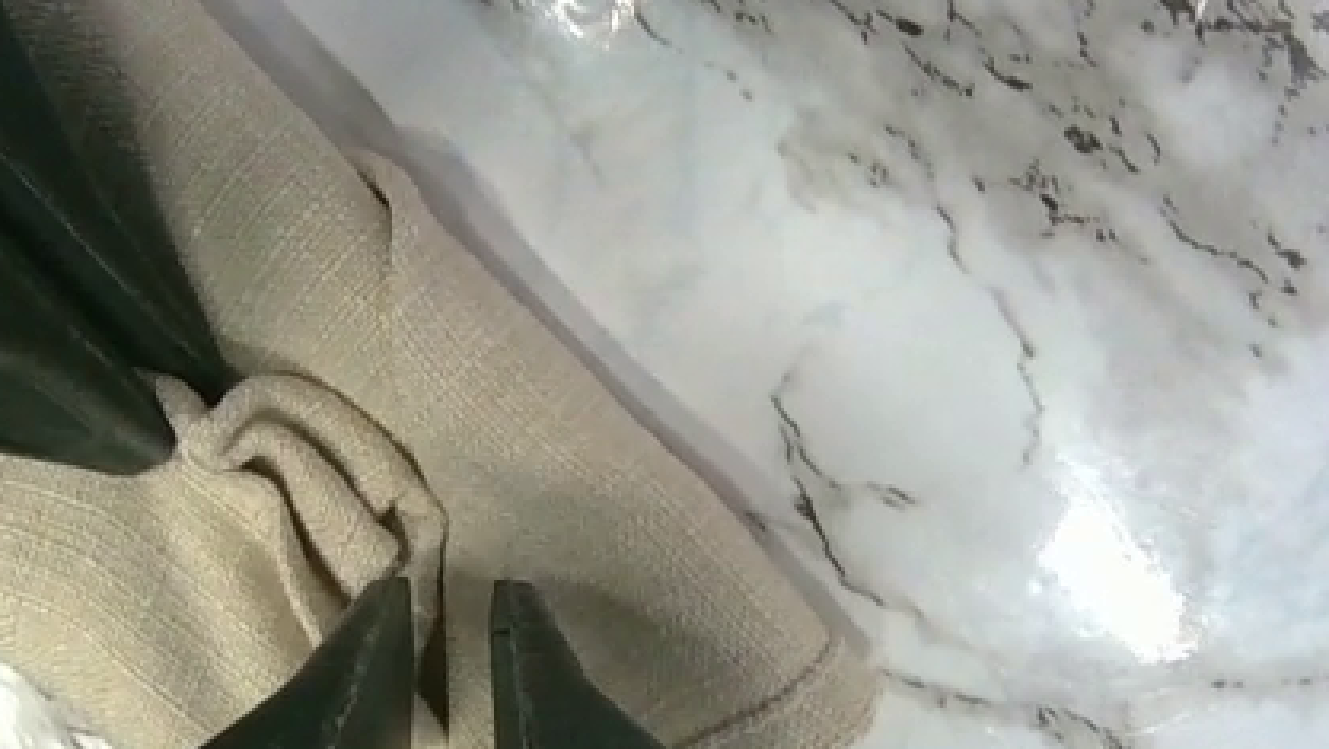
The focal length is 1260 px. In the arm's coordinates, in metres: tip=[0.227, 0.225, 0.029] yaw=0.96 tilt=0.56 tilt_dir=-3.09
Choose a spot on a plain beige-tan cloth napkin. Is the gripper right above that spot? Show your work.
Plain beige-tan cloth napkin: at (412, 431)
Where the gripper would land: (469, 588)
Offset right in the picture ~ -0.006 m
Offset up in the picture ~ 0.021 m
Picture right, in the arm's axes = (cos(yaw), sin(yaw)) = (cos(0.96), sin(0.96)) = (0.574, 0.819)
Picture up, in the arm's axes = (-sin(yaw), cos(yaw)) = (-0.819, 0.574)
Move = offset right * picture right + offset up * picture up = -0.006 * (0.574, 0.819) + 0.021 * (-0.819, 0.574) = (-0.021, 0.007) m
New position = tip + move = (0.227, 0.225) + (-0.021, 0.007) = (0.206, 0.232) m
Distance to move = sqrt((-0.021)**2 + 0.007**2) = 0.022 m
Lined up (within 0.02 m)? 0.022 >= 0.02, so no
